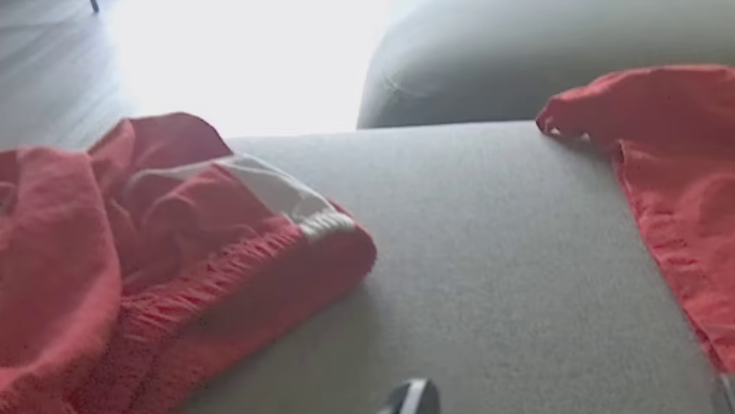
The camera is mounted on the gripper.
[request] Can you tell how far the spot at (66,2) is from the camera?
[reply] Approximately 249.1 cm.
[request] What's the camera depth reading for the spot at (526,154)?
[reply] Approximately 39.5 cm.
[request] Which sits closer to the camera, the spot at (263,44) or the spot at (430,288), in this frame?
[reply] The spot at (430,288).
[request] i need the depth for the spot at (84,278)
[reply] Approximately 27.7 cm.
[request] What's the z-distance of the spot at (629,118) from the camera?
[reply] Approximately 37.8 cm.
